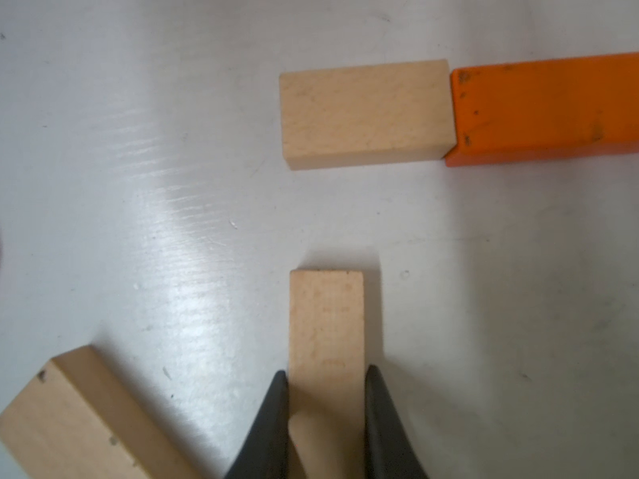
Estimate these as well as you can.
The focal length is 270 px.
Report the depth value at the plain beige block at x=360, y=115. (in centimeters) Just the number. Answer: 9.3
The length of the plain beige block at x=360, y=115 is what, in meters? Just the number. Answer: 0.059
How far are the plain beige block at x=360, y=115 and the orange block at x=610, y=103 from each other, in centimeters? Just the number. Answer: 8.5
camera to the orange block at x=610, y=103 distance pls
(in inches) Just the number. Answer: 3.6
